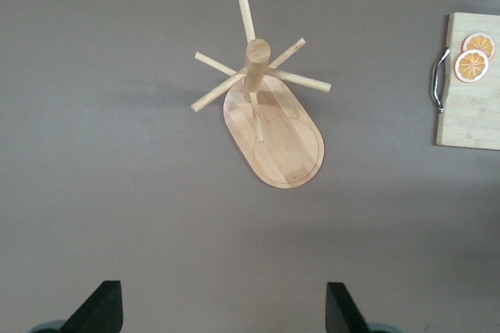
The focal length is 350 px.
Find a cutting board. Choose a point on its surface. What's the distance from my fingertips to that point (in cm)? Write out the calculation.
Where the fingertips would meet: at (223, 302), depth ≈ 16.4 cm
Cutting board: at (478, 119), depth ≈ 62.5 cm
Forward = object depth − fingertip depth = 62.5 − 16.4 = 46.1 cm
Right of the fingertips ≈ 43.4 cm
Down from the fingertips ≈ -15.8 cm
Straight-line distance = √(forward² + right² + down²) = √(46.1² + 43.4² + (-15.8)²) = 65.3 cm
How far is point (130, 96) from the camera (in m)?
0.62
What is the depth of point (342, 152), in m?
0.64
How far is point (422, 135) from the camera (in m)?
0.64
